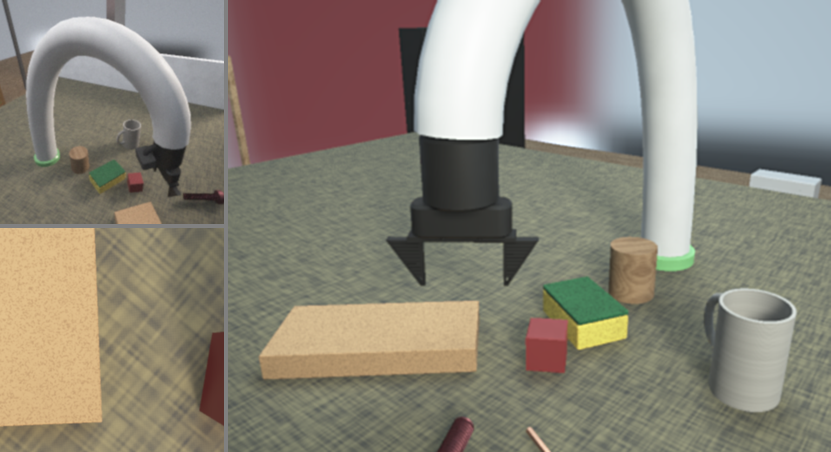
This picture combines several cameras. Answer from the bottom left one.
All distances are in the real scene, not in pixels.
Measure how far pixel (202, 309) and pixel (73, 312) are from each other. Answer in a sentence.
The distance from pixel (202, 309) to pixel (73, 312) is 7.3 centimetres.
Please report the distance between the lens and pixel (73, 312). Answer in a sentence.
Pixel (73, 312) appears at a camera distance of 17.1 centimetres.
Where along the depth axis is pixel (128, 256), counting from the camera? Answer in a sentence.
Looking through the camera, pixel (128, 256) is about 20.3 centimetres away.
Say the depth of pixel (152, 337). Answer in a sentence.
Pixel (152, 337) has a depth from the camera of 20.3 centimetres.
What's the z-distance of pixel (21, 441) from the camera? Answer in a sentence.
The camera sees pixel (21, 441) at a depth of 19.8 centimetres.
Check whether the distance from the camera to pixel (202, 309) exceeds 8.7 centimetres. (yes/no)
yes
